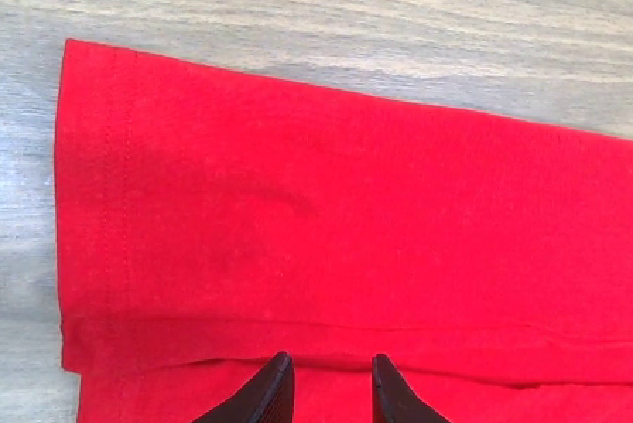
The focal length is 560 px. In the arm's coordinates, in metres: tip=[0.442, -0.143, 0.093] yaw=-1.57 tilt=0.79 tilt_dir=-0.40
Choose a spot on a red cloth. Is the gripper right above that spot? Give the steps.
Red cloth: at (585, 294)
Going straight down, the gripper lands at: (272, 319)
Offset right in the picture ≈ 0.151 m
Offset up in the picture ≈ 0.000 m
Picture right, in the arm's axes = (cos(yaw), sin(yaw)) = (cos(-1.57), sin(-1.57)) = (0.001, -1.000)
Picture up, in the arm's axes = (-sin(yaw), cos(yaw)) = (1.000, 0.001)
Move = offset right · picture right + offset up · picture up = 0.151 · (0.001, -1.000) + 0.000 · (1.000, 0.001) = (0.000, -0.151) m
Target = tip + move = (0.442, -0.143) + (0.000, -0.151) = (0.442, -0.294) m
Length of the move = √(0.000² + (-0.151)²) = 0.151 m
Lined up (within 0.02 m)? 0.151 ≥ 0.02, so no
